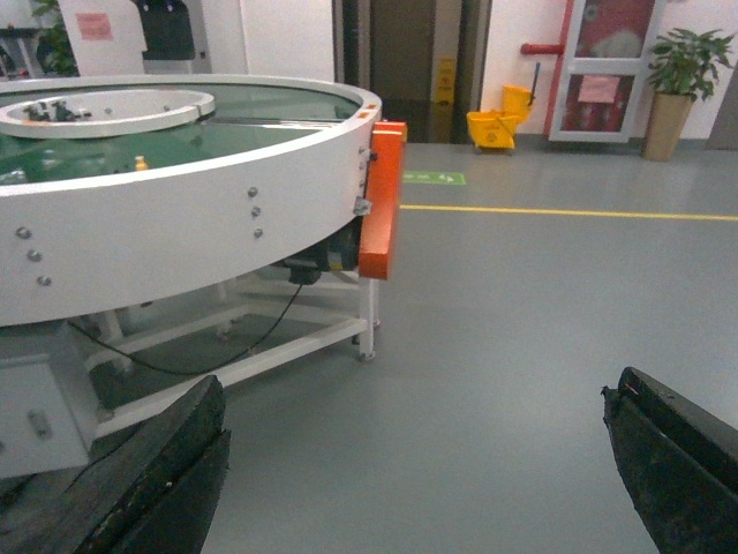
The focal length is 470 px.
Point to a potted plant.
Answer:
(680, 81)

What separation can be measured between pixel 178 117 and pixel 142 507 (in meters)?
1.470

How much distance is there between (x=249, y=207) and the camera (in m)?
0.934

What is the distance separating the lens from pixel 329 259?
4.293 ft

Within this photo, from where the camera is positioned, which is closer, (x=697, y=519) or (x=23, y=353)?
(x=697, y=519)

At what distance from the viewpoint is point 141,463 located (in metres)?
0.071

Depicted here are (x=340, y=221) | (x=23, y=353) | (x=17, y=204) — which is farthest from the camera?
(x=340, y=221)

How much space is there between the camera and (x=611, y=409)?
0.098m

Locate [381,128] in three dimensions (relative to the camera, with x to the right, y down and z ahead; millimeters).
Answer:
(4, -428, 1248)

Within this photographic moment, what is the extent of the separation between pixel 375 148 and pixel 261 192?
0.428 meters

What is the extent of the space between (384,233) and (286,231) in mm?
327

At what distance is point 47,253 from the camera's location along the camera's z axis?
2.558 ft

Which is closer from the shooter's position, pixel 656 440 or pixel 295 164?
pixel 656 440

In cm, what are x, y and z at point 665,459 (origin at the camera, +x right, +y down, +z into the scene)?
(5.1, 3.1, 8.3)

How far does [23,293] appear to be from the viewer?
798 mm

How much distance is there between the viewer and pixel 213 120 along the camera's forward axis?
4.605 ft

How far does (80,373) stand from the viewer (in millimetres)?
1086

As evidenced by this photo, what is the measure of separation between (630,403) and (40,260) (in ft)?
3.038
